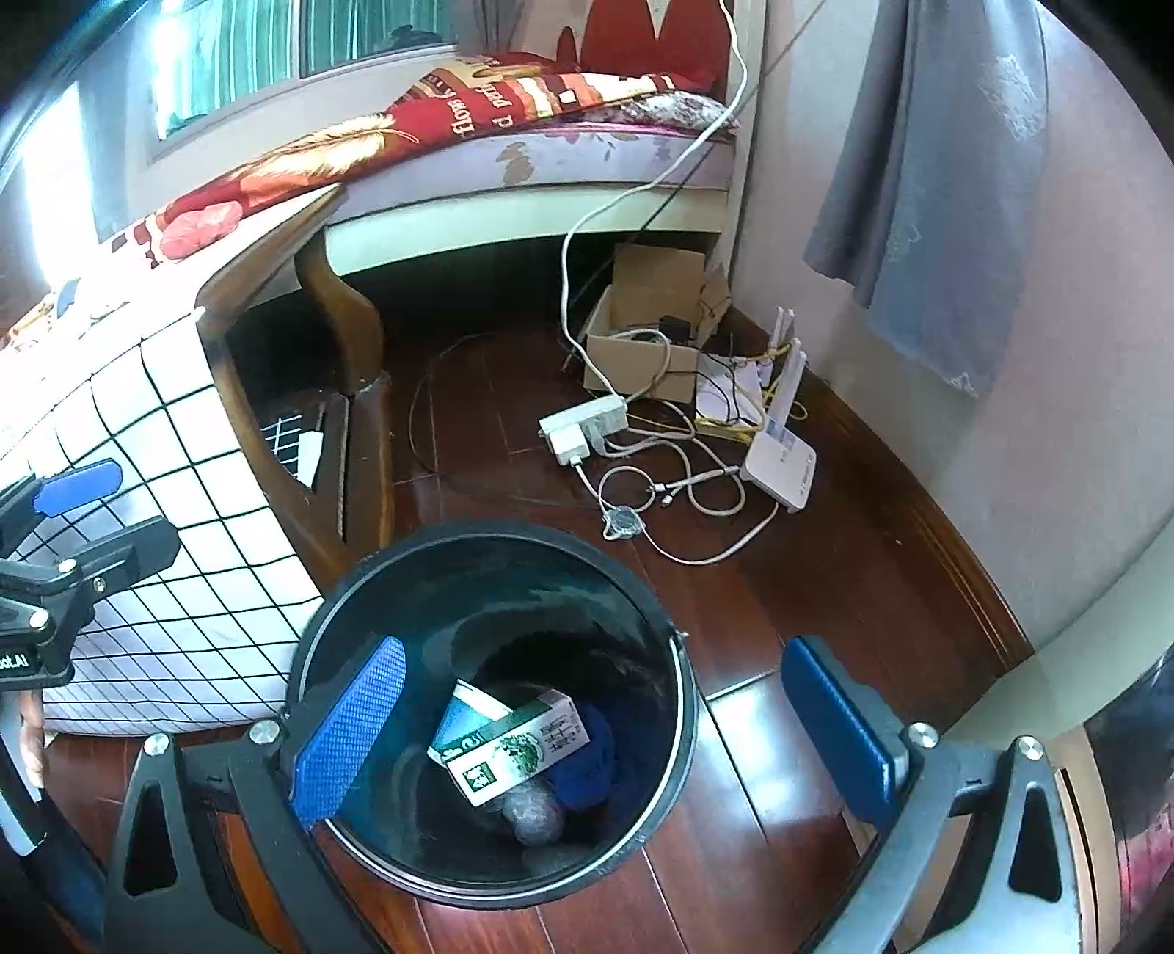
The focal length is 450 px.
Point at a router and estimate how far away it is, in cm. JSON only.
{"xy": [781, 461], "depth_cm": 64.4}
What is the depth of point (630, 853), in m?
0.168
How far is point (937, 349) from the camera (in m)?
0.333
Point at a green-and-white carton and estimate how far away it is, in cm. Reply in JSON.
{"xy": [517, 744], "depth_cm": 35.1}
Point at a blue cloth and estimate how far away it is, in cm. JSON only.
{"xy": [587, 764], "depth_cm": 37.6}
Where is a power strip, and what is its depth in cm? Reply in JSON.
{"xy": [582, 425], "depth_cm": 67.0}
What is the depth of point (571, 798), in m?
0.356
